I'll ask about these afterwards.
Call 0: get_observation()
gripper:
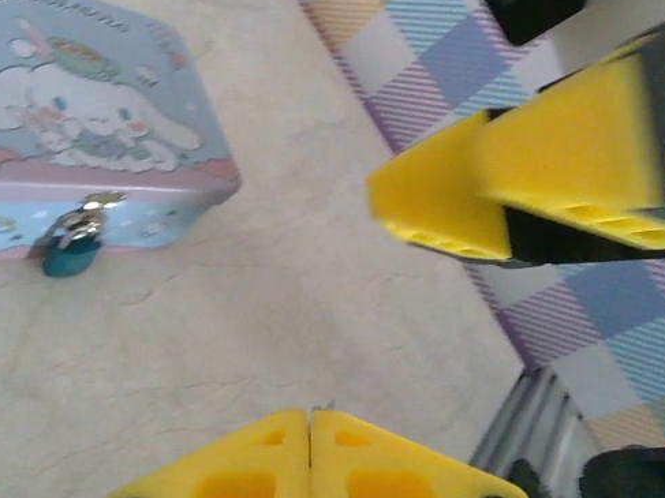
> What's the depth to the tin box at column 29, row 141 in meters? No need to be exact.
approx. 0.22 m
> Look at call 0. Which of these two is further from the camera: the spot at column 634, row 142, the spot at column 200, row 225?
the spot at column 200, row 225
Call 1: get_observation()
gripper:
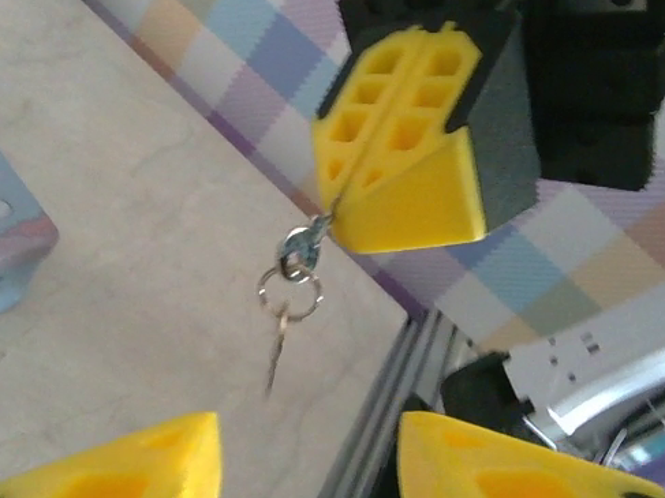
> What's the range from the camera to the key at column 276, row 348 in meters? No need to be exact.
approx. 0.51 m
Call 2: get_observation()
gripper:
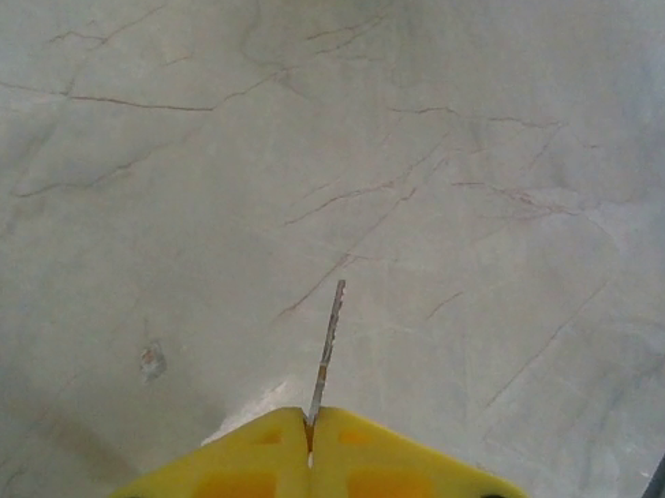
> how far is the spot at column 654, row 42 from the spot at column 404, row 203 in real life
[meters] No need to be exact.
approx. 0.23 m
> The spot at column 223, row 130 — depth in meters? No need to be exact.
approx. 0.12 m
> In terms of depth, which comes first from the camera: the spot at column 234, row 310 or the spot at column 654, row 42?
the spot at column 234, row 310
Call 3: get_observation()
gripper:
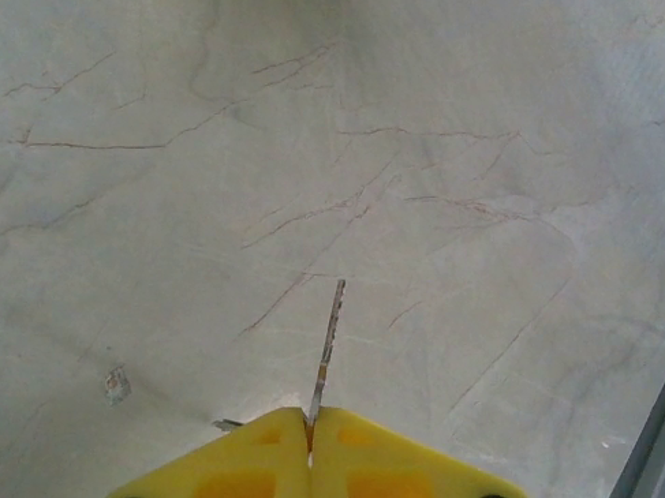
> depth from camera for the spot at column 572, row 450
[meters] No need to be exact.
approx. 0.23 m
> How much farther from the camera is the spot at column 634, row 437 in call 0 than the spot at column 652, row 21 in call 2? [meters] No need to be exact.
0.40 m
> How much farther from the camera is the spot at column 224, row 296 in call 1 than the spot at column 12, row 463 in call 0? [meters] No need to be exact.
0.30 m
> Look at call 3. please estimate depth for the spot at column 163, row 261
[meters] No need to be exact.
approx. 0.12 m
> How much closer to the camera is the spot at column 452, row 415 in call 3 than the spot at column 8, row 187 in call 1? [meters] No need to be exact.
0.16 m
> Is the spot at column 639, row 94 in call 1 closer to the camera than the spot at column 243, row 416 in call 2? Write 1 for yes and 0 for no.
0
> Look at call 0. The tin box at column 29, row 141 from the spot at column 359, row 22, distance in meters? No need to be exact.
approx. 0.64 m
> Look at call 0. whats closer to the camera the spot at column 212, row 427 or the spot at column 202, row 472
the spot at column 202, row 472
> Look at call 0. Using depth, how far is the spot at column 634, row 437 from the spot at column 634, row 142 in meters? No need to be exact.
approx. 0.71 m
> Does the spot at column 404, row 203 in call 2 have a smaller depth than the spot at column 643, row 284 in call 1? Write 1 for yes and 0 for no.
1
